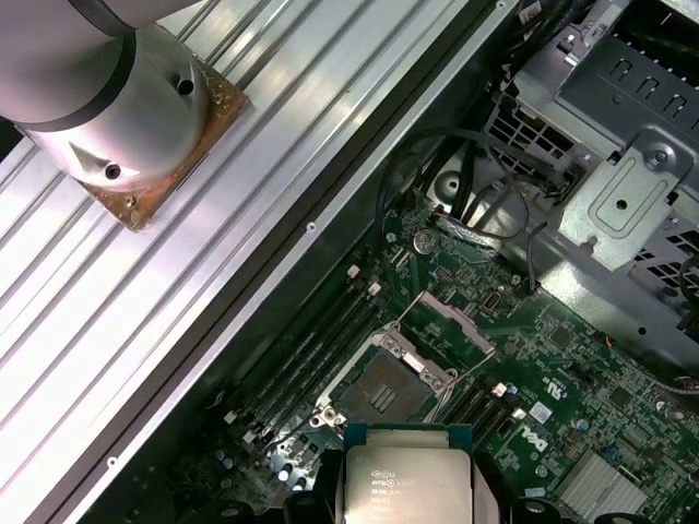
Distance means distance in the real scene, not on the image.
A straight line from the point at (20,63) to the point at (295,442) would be 292 millimetres long.
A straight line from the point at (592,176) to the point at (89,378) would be 414 millimetres long.
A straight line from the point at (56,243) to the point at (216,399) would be 216 millimetres long.
